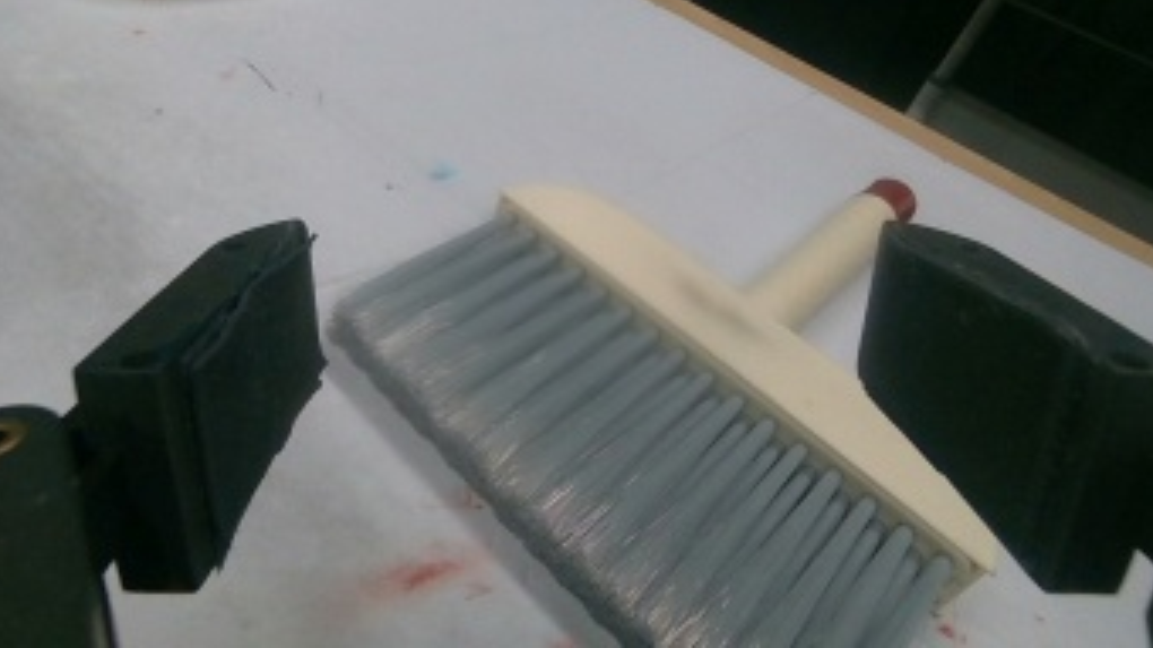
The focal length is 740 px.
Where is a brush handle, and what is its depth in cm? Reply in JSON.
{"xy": [835, 249], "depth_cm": 26.5}
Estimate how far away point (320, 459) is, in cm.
17.0
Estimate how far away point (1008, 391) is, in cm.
7.5
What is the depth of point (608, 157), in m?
0.313
